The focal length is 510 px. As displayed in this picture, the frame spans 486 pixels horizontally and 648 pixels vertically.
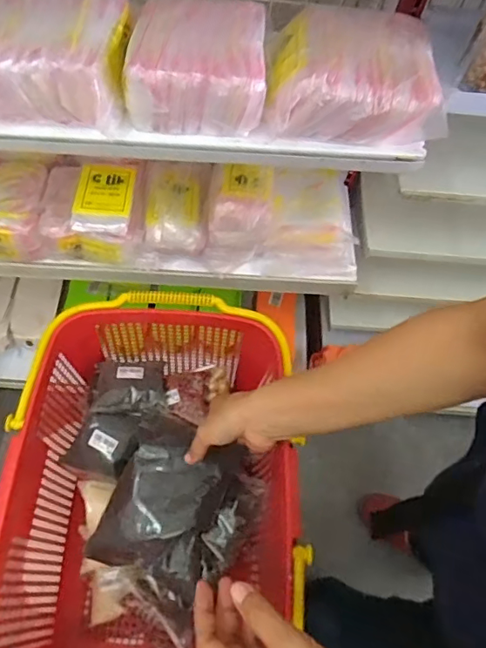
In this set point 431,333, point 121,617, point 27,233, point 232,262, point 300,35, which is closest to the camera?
point 431,333

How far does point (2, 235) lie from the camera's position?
32.39 inches

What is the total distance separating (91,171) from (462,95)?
0.58 meters

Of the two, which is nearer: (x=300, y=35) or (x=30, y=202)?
(x=300, y=35)

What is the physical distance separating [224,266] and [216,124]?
1.191 ft

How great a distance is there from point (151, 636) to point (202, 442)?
264 millimetres

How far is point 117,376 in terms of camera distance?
66.9 centimetres

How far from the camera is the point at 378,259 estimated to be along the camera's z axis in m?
1.02

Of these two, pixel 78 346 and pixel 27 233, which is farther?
pixel 27 233

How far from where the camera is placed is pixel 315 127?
0.60 meters

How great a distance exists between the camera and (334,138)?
1.999 feet

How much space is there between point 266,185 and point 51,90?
0.38 metres

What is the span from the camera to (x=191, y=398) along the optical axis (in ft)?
2.25

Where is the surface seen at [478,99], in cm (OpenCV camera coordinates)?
(30.4, -29.0, 62.8)

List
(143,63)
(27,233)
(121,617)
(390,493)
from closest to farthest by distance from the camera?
(143,63), (121,617), (27,233), (390,493)

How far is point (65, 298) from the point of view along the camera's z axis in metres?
1.28

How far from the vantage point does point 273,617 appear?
378 mm

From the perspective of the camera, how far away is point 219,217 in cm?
81.6

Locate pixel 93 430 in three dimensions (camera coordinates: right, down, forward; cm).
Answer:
(-18.7, 12.8, 65.5)

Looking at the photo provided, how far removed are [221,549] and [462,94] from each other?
0.63 metres

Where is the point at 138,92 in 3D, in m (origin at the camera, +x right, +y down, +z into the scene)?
(-0.122, -0.270, 0.553)

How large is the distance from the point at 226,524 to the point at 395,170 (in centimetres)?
48.1

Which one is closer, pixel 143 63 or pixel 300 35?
pixel 143 63
